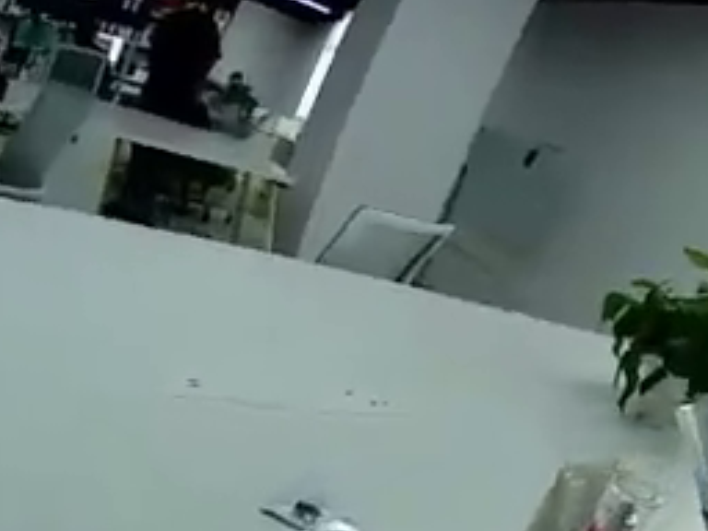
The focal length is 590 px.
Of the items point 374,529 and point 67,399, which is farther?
point 67,399

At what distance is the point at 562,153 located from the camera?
337.1 cm

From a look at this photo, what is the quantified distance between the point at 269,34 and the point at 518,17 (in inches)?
152.94

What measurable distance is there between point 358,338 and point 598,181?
103.48 inches

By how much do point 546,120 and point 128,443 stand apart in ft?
11.863

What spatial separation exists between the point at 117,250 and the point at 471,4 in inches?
100.74

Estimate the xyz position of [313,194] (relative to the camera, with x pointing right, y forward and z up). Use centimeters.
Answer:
(-21.7, 302.7, 36.4)

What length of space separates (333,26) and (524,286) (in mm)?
4156

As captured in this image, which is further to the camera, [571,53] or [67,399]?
[571,53]

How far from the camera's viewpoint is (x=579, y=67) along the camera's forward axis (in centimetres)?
347.0

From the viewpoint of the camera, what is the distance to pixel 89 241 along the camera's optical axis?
0.932 m

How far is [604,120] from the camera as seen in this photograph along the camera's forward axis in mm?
3170

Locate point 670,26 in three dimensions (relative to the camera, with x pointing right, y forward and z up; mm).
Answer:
(1751, 2905, 1507)

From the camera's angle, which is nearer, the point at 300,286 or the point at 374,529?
the point at 374,529

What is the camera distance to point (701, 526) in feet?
2.019

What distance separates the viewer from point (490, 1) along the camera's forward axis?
114.47 inches

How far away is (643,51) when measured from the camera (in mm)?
3041

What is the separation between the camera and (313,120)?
10.692 ft

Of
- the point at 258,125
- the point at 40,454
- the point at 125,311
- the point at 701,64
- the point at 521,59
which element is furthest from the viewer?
the point at 258,125

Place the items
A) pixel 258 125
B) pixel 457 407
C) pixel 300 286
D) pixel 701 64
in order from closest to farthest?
pixel 457 407 → pixel 300 286 → pixel 701 64 → pixel 258 125

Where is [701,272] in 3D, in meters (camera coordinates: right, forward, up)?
(1.616, 2.402, 0.004)

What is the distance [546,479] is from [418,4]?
2.680 metres

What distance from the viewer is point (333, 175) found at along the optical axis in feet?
9.816
